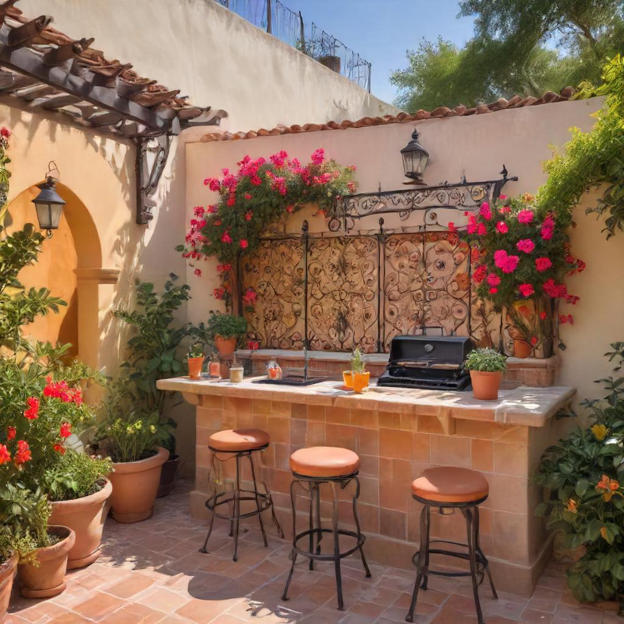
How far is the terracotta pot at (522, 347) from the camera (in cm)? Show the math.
Endpoints: (522, 339), (522, 358)
Real size ≈ 16.4 cm
Apparent size = 358 − 339 = 19 px
Focal length ≈ 590 px
Depth = focal length × real size ÷ apparent size = 590 × 16.4 ÷ 19 = 509.3 cm
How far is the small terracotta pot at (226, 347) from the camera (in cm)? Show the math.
Endpoints: (225, 337), (225, 359)
Real size ≈ 23.3 cm
Apparent size = 359 − 337 = 22 px
Depth = focal length × real size ÷ apparent size = 590 × 23.3 ÷ 22 = 624.9 cm
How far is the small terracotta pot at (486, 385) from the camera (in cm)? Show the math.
Endpoints: (469, 373), (502, 374)
Real size ≈ 24.0 cm
Apparent size = √((502 − 469)² + (374 − 373)²) = 33 px
Depth = focal length × real size ÷ apparent size = 590 × 24.0 ÷ 33 = 429.1 cm
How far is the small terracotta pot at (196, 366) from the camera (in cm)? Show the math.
Endpoints: (196, 356), (196, 380)
Real size ≈ 22.3 cm
Apparent size = 380 − 356 = 24 px
Depth = focal length × real size ÷ apparent size = 590 × 22.3 ÷ 24 = 548.2 cm
